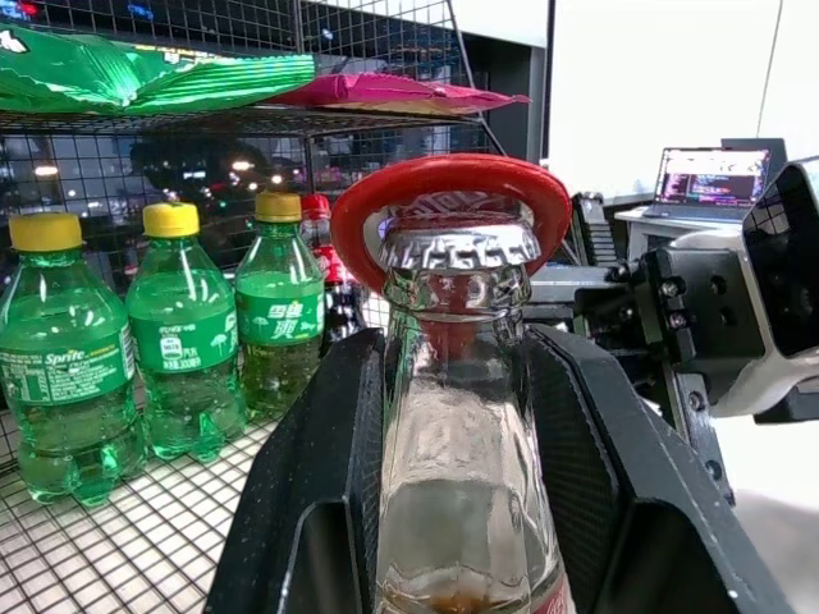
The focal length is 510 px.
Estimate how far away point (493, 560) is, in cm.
10.2
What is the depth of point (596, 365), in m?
0.082
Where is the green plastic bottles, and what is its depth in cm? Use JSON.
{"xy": [68, 371], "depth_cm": 25.9}
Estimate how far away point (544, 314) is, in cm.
16.4
